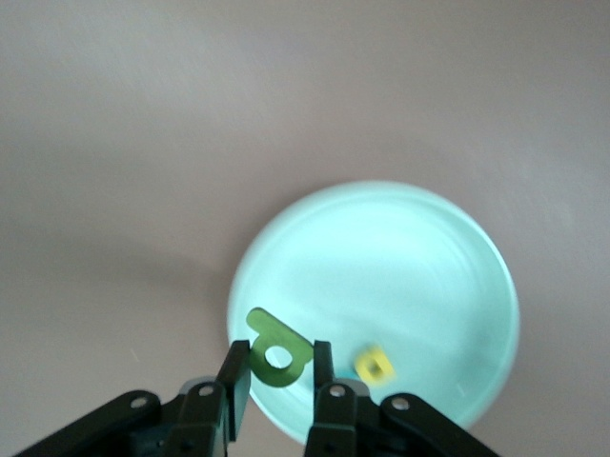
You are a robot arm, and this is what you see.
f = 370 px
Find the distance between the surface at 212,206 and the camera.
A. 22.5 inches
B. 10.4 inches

B. 10.4 inches

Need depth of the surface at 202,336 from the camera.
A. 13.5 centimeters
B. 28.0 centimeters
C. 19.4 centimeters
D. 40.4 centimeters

B. 28.0 centimeters

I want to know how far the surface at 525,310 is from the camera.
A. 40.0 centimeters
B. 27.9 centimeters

B. 27.9 centimeters

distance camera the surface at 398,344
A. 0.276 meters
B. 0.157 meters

A. 0.276 meters

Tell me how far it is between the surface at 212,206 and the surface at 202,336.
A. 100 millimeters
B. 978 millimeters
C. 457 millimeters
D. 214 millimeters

A. 100 millimeters

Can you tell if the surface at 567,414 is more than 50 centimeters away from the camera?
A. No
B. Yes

A. No

